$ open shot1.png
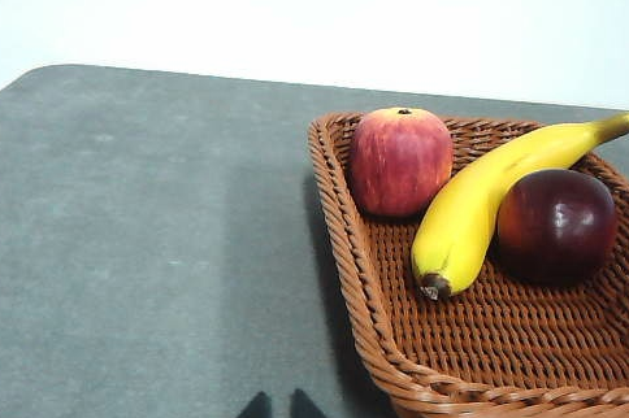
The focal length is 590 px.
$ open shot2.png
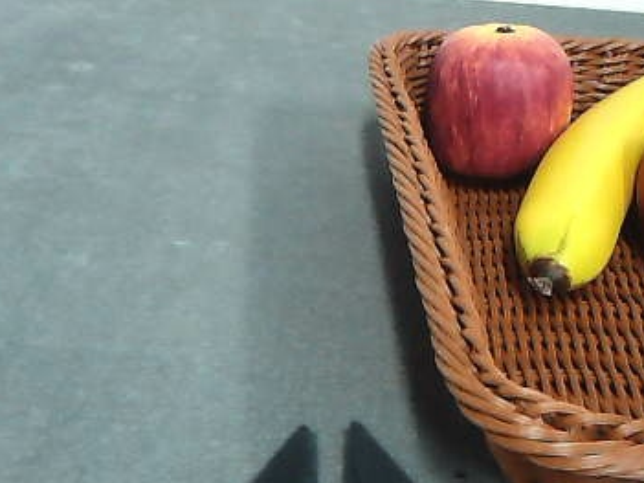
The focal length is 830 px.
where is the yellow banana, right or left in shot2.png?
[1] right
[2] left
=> 1
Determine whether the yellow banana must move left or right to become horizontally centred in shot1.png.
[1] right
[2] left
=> 2
